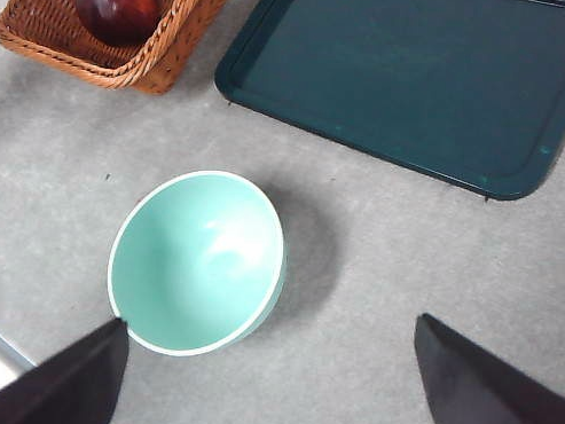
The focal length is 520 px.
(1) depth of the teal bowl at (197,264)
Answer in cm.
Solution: 37.1
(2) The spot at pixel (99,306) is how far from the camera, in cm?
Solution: 39.5
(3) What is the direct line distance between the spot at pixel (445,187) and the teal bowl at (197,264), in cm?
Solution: 18.0
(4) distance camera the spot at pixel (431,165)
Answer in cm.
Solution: 35.1
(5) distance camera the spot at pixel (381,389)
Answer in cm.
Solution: 31.4
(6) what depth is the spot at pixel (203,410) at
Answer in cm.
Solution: 34.1
